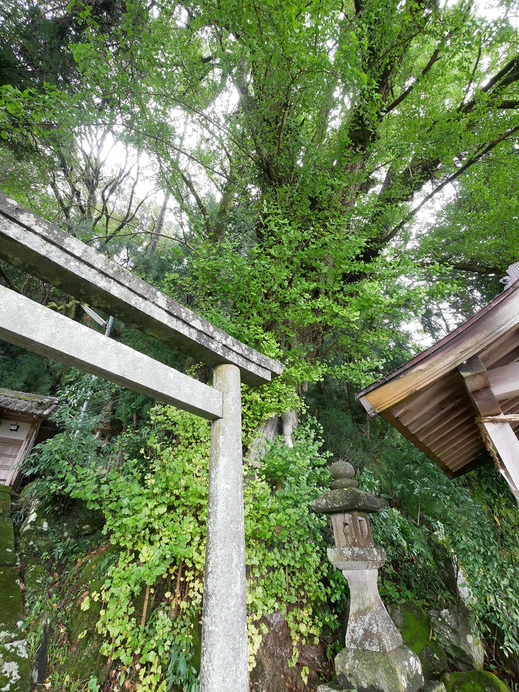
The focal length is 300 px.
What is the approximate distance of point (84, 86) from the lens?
5.21m

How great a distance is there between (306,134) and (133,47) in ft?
10.5

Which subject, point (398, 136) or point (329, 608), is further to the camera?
point (398, 136)

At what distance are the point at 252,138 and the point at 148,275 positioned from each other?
353 cm

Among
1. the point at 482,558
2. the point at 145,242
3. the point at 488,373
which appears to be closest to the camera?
the point at 488,373

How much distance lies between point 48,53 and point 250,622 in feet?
31.8

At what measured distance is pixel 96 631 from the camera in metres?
3.47

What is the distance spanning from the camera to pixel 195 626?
336cm

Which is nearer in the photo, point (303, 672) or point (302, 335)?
point (303, 672)

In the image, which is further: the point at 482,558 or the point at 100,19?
the point at 100,19

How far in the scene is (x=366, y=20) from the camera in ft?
16.3

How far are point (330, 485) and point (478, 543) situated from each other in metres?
1.89

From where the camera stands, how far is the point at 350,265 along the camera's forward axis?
16.1 feet

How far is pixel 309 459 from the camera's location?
4305 millimetres

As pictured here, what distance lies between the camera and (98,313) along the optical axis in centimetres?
953

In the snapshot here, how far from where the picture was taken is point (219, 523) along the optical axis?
1.92m

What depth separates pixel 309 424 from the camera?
500cm

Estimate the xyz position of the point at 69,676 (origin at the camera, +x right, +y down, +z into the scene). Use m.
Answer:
(-1.95, 3.39, 3.13)

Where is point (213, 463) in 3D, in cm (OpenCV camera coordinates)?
(-32, 82, 212)

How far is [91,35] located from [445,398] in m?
7.52

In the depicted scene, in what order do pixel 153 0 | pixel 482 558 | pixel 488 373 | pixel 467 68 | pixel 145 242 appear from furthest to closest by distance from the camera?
pixel 145 242 → pixel 153 0 → pixel 467 68 → pixel 482 558 → pixel 488 373

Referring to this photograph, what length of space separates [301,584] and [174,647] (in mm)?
1601

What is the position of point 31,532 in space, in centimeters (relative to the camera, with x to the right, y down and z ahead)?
(-365, 298, 488)
